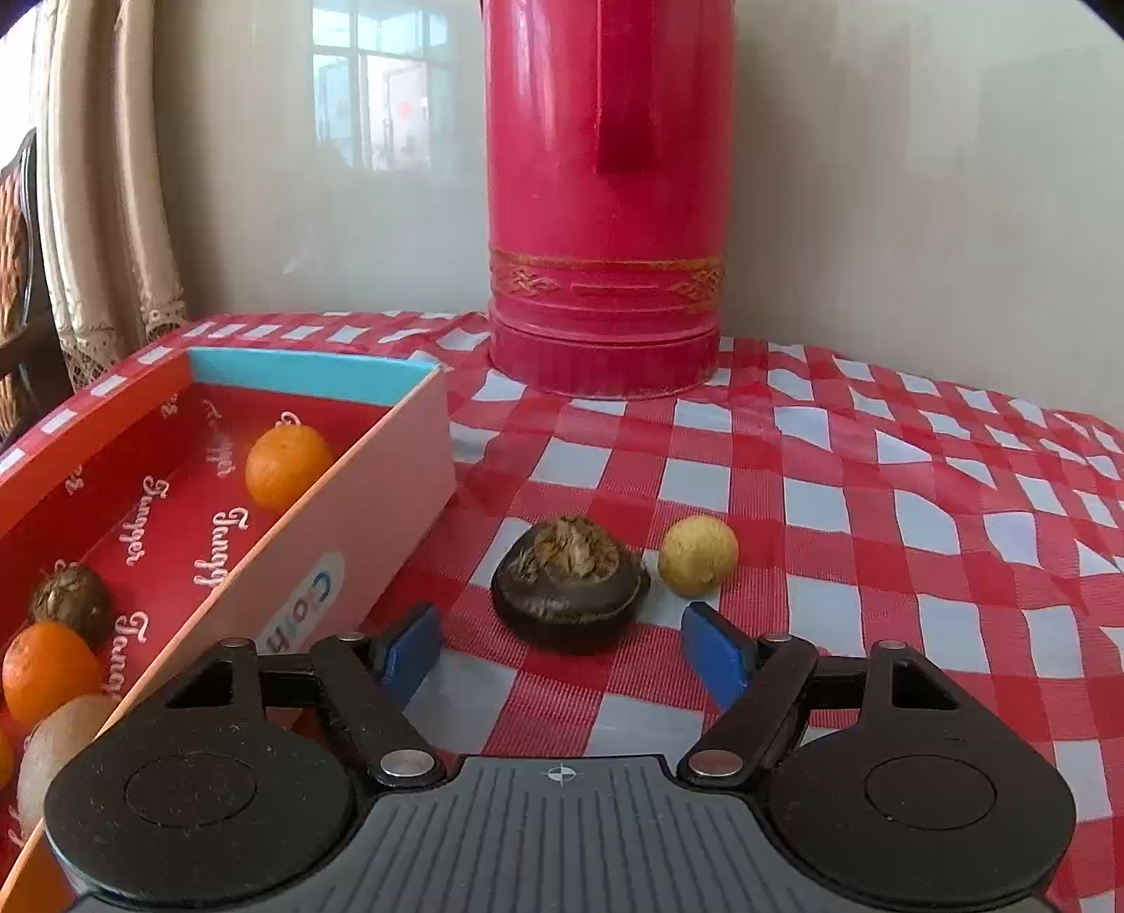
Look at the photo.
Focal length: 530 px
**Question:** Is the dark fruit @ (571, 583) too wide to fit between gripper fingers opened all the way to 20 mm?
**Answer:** yes

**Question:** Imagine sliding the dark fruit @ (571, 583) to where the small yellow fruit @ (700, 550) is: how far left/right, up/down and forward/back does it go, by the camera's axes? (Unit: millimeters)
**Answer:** right by 41, up by 7, forward by 15

